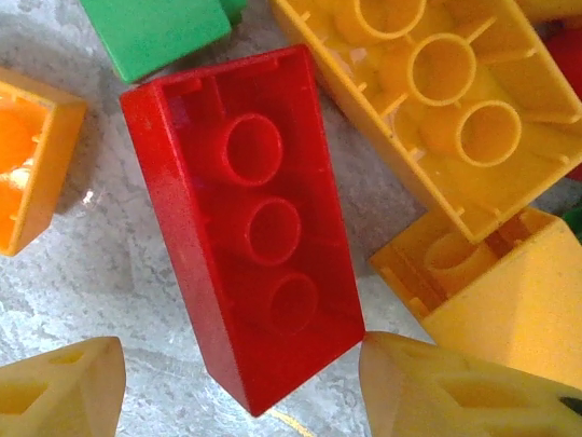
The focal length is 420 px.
Poking the yellow oblong plastic brick at (419, 66) so it moves away from the image's vertical centre line: left or right side?
left

Suppose a toy car drives from the yellow oblong plastic brick at (419, 66) straight to the photo's left side. Does it have to cross the middle of the photo?
yes

